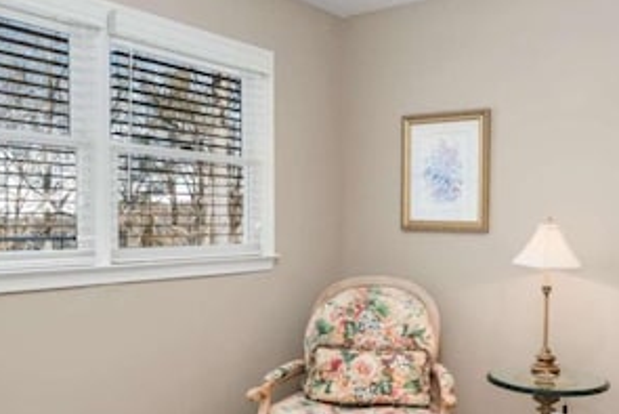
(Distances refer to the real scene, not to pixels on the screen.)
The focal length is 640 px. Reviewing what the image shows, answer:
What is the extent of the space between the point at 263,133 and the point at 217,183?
353mm

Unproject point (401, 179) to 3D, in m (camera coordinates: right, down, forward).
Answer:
(0.51, -0.14, 3.42)

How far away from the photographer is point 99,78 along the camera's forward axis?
8.55ft

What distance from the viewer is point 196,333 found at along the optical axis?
289cm

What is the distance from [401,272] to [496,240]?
573 mm

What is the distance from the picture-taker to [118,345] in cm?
261

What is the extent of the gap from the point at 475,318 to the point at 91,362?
1.76 metres

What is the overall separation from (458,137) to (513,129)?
296mm

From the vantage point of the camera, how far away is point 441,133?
327 centimetres

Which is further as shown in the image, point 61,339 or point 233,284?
point 233,284

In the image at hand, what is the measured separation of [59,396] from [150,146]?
1.05 m

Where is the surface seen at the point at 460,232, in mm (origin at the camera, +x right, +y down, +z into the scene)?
(778, 131, 3189)

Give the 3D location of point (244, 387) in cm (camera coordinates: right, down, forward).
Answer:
(-30, 87, 309)

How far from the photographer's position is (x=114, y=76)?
270 centimetres

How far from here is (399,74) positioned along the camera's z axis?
11.4 feet

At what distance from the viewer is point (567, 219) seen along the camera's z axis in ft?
9.25

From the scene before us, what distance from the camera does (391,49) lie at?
138 inches

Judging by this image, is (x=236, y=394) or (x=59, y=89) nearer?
(x=59, y=89)

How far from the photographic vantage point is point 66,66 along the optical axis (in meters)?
2.56

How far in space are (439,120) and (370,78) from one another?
53cm
